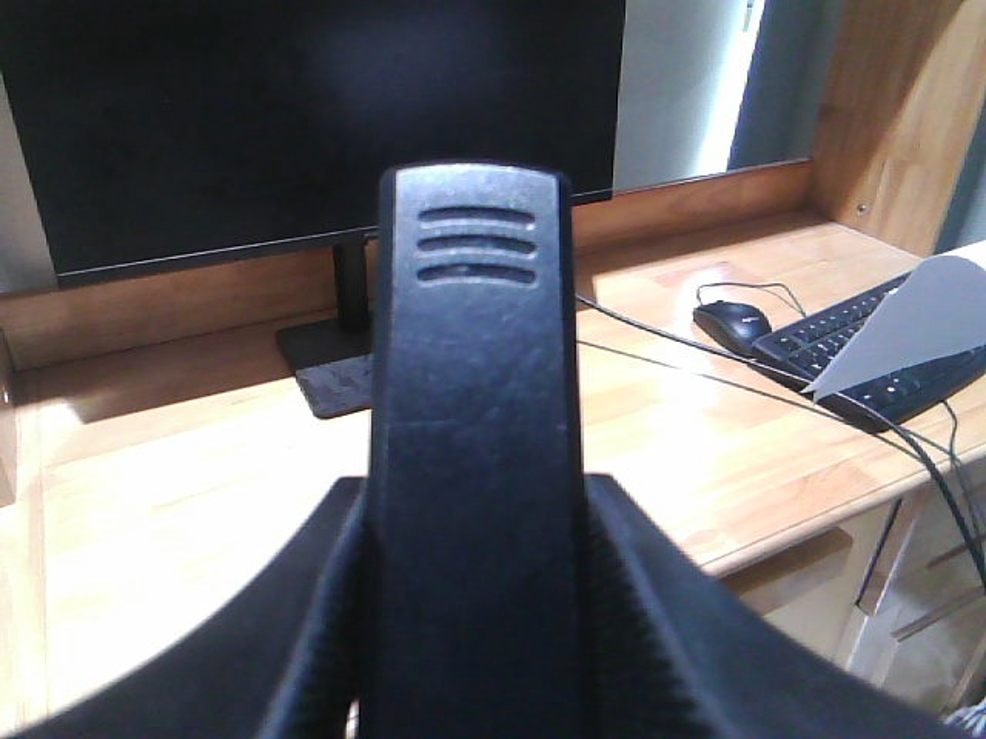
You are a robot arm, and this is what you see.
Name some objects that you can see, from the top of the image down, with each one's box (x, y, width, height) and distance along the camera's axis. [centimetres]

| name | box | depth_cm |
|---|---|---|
| black computer monitor | [0, 0, 624, 329] | 58.9 |
| white paper sheet | [804, 242, 182, 158] | 31.8 |
| black keyboard | [753, 274, 233, 157] | 78.0 |
| black computer mouse | [693, 300, 79, 57] | 83.5 |

